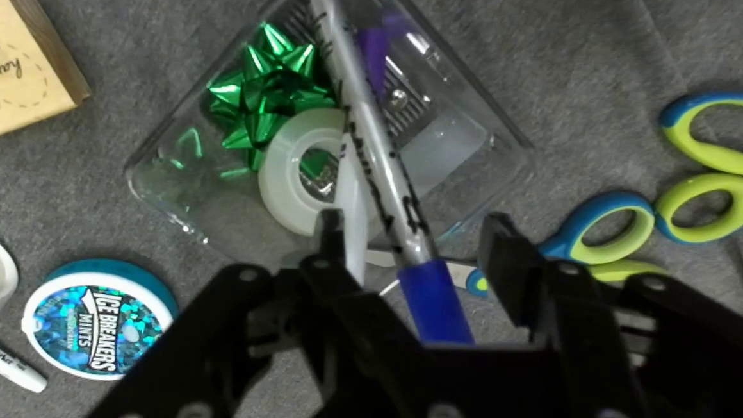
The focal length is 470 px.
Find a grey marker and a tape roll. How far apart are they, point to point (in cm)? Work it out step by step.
Grey marker: at (405, 226), depth ≈ 16.3 cm
Tape roll: at (311, 130), depth ≈ 19.4 cm
Offset in the image plane ≈ 5.0 cm
Depth offset = 19.4 - 16.3 = 3.1 cm
Straight-line distance = sqrt(offset in the image plane^2 + depth offset^2) = sqrt(5.0^2 + 3.1^2) = 5.9 cm
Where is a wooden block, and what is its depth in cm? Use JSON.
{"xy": [4, 80], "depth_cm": 18.5}
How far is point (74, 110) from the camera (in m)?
0.219
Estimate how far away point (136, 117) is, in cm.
22.1
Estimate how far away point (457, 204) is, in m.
0.254
